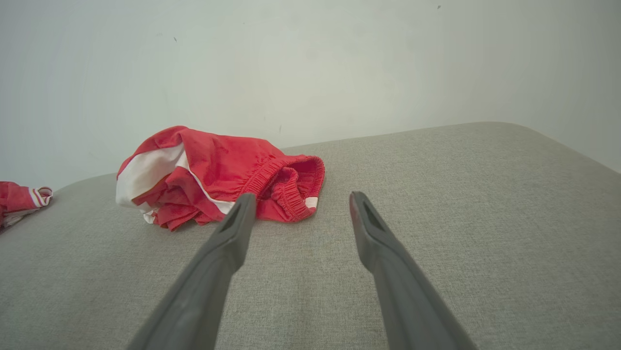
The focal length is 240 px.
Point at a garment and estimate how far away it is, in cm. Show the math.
Pixel: (190, 169)
Edge pixels: (120, 169), (317, 201)
Apparent size = sqrt((317 - 120)^2 + (201 - 169)^2) = 200 px
Physical size ≈ 20.8 cm
Distance from the camera = focal length * physical size / apparent size = 240 * 20.8 / 200 = 25.0 cm
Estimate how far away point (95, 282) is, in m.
0.246
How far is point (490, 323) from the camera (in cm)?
15.7
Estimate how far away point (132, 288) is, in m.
0.232
